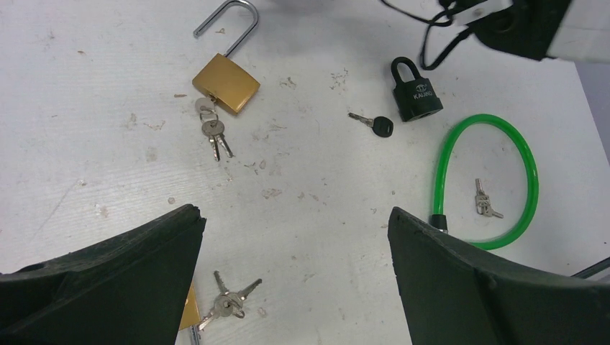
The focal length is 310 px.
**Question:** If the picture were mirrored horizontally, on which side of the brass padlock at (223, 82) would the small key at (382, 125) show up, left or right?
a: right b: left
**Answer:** b

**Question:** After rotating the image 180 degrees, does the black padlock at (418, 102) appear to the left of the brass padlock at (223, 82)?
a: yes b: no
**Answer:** a

